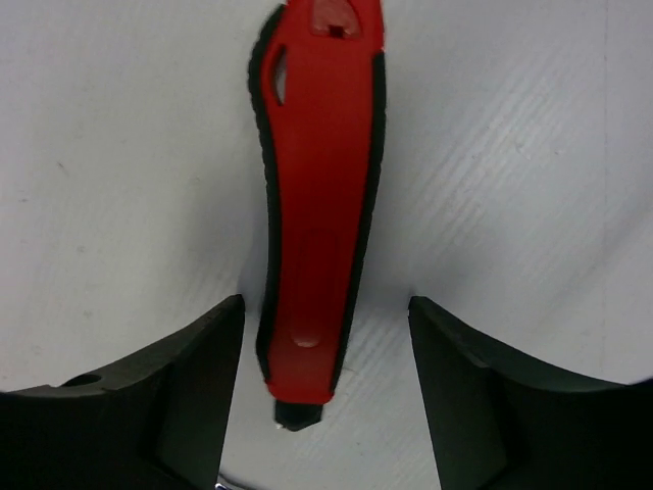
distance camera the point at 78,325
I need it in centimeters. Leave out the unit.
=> 15.4
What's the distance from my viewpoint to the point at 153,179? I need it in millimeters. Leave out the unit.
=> 138
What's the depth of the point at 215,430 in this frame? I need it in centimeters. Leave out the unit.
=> 11.2
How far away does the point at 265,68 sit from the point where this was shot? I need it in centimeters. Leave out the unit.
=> 11.4
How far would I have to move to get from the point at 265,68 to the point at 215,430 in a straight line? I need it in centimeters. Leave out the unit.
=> 10.3
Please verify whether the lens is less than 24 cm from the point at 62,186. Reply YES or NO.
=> YES.
